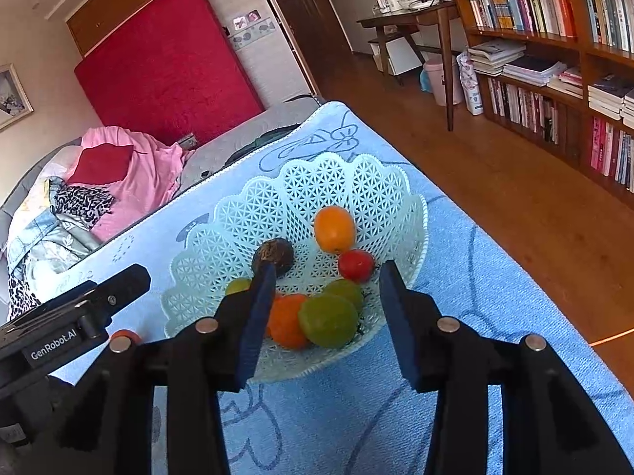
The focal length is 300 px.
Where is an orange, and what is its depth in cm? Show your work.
Pixel: (334, 225)
Opposite edges: (334, 205), (334, 254)
Size in the image = 254 - 205 = 49 px
Real size ≈ 4.0 cm
Depth = focal length * real size / size in the image = 300 * 4.0 / 49 = 24.5 cm
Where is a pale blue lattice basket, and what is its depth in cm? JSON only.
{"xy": [272, 207], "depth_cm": 30.1}
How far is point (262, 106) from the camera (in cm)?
307.6
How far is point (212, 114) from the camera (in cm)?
288.0
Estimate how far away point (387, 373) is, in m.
0.156
